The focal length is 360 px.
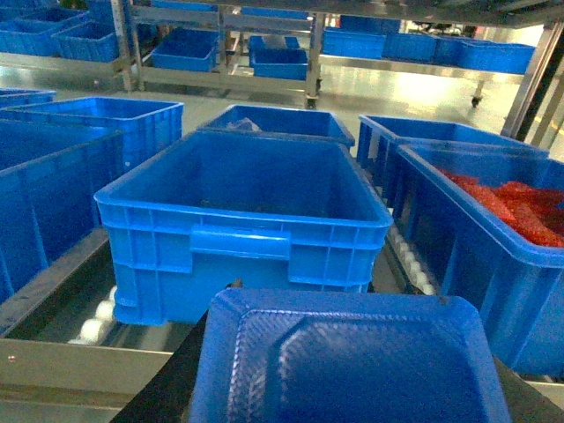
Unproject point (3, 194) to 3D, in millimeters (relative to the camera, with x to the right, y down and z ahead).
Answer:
(-342, -31, 423)

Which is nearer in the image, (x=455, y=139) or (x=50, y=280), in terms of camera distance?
(x=50, y=280)

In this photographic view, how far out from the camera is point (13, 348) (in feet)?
1.231

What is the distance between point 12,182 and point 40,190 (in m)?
0.053

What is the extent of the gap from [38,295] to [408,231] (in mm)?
588

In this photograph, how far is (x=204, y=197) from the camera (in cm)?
79.2

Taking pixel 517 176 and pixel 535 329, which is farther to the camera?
pixel 517 176

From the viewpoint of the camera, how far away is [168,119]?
3.474 ft

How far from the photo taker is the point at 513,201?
2.265 feet

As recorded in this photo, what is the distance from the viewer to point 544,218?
27.00 inches

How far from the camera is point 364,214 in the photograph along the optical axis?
1.468ft

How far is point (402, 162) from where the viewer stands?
29.05 inches

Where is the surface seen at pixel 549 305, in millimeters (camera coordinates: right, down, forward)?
(265, 87, 361)

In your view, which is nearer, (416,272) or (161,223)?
(161,223)

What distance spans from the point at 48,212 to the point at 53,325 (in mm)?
165

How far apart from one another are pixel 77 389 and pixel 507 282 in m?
0.482

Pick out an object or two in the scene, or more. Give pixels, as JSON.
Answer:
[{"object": "blue bin", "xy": [242, 212]}]

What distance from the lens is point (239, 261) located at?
38.3 cm
